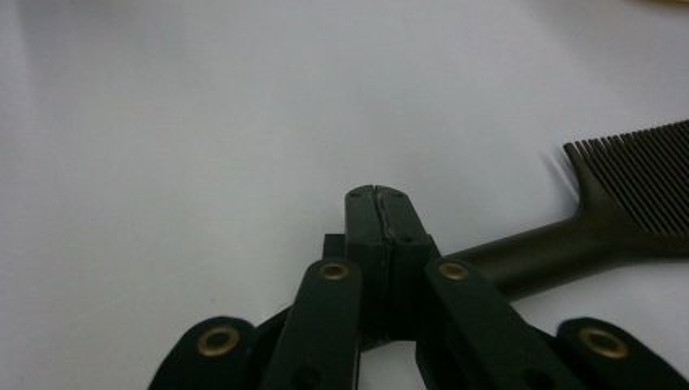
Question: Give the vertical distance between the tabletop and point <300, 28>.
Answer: It's 0.0 cm up.

